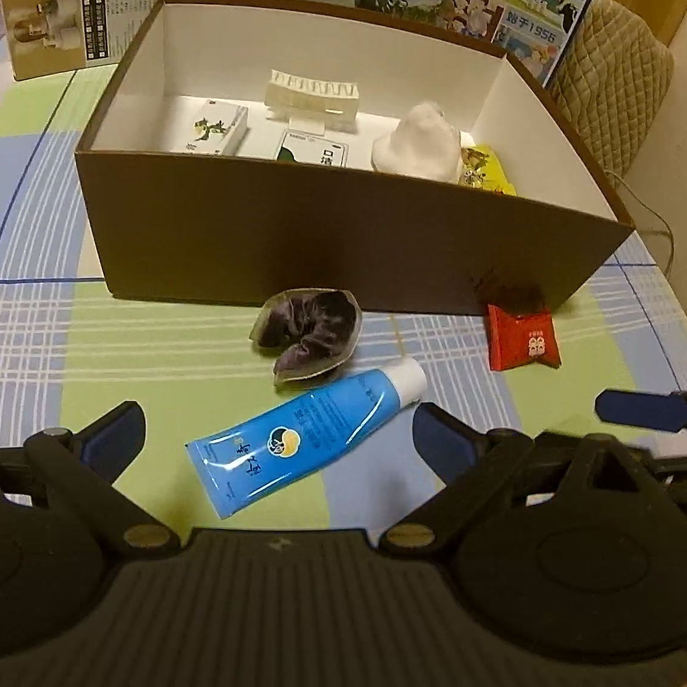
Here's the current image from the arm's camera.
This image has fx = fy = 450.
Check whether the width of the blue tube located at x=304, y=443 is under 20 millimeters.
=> No.
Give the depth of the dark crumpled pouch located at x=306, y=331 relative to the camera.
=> Roughly 259 millimeters.
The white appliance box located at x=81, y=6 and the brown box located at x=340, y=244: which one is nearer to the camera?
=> The closer one is the brown box.
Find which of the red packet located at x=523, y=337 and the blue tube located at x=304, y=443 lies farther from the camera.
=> The red packet is deeper.
